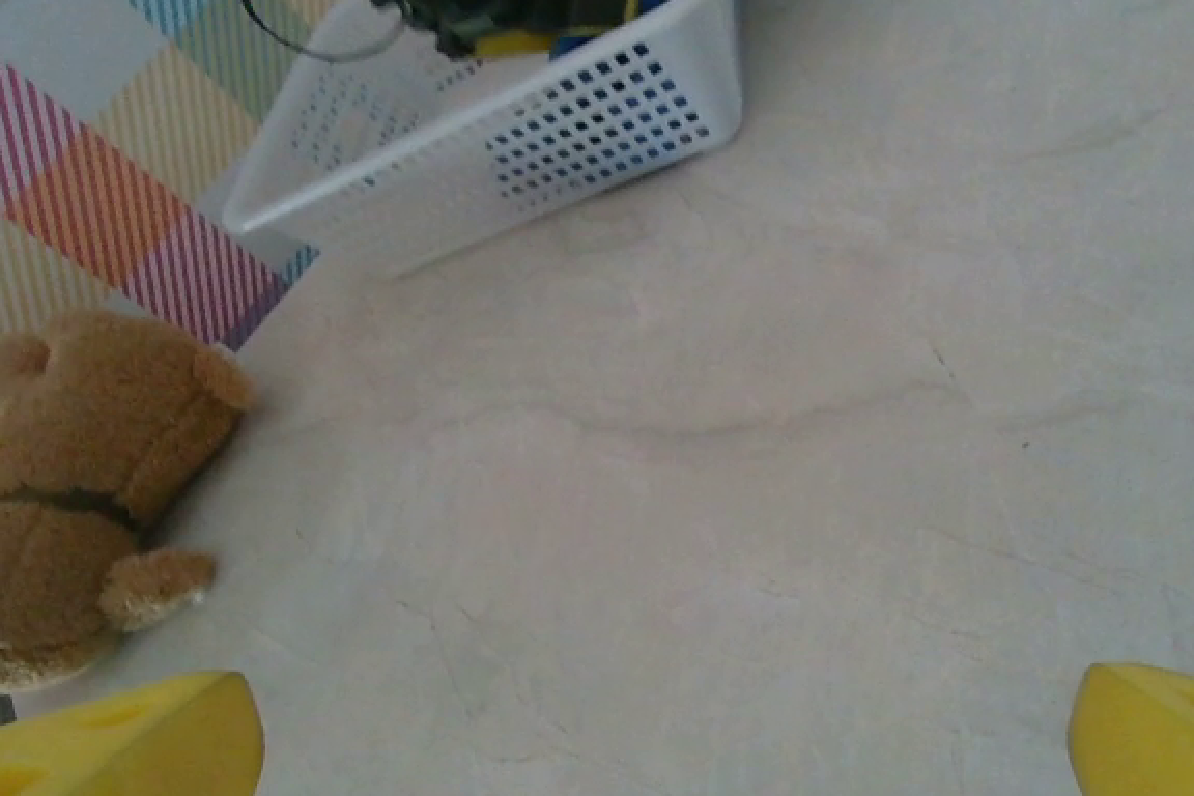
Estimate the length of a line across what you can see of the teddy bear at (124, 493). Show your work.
Actual span ≈ 20.0 cm
Opposite edges: (124, 316), (124, 633)
Span in the image = 633 − 316 = 317 px
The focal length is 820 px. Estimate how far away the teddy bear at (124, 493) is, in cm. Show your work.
Depth = focal length × actual span / span in the image = 820 × 20.0 / 317 = 51.7 cm
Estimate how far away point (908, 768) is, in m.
0.253
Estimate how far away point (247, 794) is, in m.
0.092
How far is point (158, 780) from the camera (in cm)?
7.7
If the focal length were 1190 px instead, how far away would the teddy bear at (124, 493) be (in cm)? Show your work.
Depth = focal length × actual span / span in the image = 1190 × 20.0 / 317 = 75.1 cm
